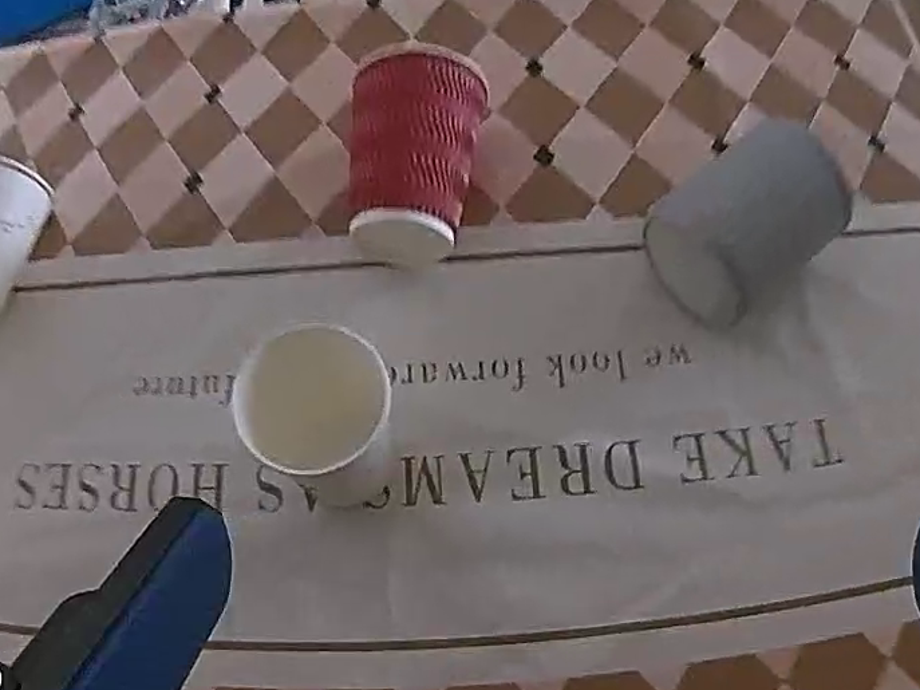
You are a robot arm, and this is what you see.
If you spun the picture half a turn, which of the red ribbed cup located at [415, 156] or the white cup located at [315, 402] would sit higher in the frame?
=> the white cup
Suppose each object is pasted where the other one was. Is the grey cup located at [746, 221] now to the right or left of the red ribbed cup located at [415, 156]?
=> left
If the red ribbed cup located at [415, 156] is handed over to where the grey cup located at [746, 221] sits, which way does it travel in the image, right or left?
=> right
